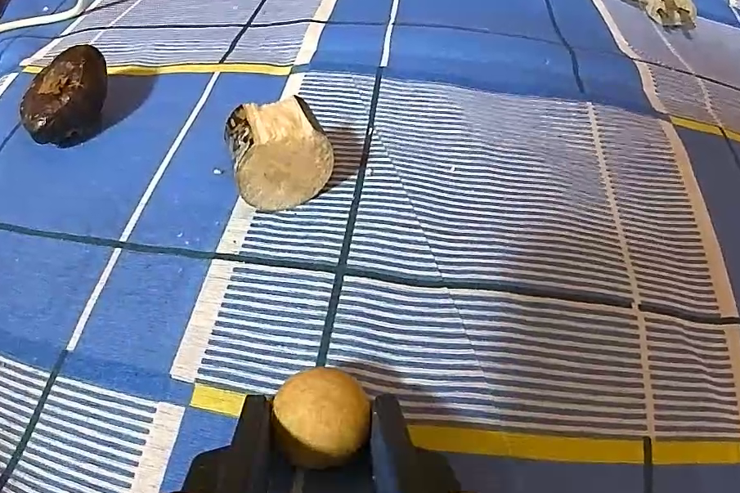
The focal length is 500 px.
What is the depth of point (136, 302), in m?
0.148
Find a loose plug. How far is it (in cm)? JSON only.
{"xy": [670, 3], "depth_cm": 22.6}
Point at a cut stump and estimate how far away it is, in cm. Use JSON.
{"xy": [281, 163], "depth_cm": 15.2}
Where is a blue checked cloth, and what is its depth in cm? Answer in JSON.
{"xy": [495, 196], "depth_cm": 16.2}
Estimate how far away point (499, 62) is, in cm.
20.8
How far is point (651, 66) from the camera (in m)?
0.206
